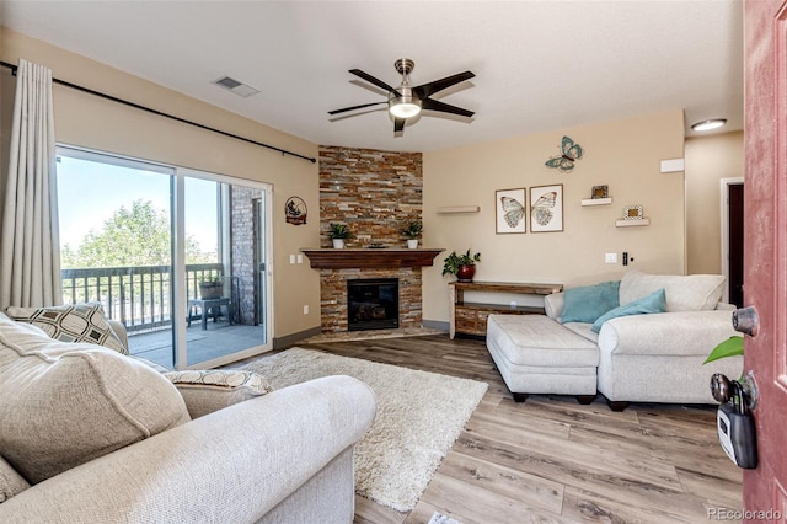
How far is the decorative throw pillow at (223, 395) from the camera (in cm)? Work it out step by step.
Edge pixels: (179, 391), (272, 389)
Actual size: about 29.2 cm
Apparent size = sqrt((272 - 179)^2 + (391 - 389)^2) = 93 px
Focal length: about 330 px
Depth = focal length * actual size / apparent size = 330 * 29.2 / 93 = 103.6 cm
